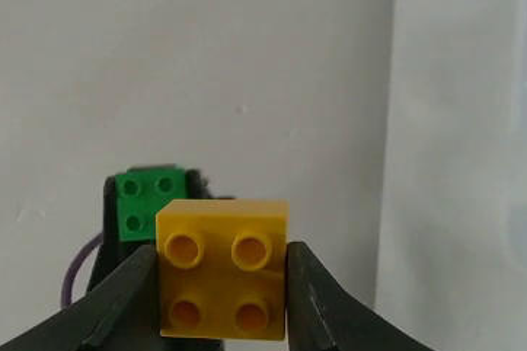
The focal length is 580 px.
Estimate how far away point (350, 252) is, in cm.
74.2
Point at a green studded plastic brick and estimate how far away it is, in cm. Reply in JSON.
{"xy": [147, 188], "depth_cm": 27.2}
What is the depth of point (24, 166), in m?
0.706
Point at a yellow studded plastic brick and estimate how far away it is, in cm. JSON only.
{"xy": [222, 246], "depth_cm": 13.8}
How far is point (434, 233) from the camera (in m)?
0.480
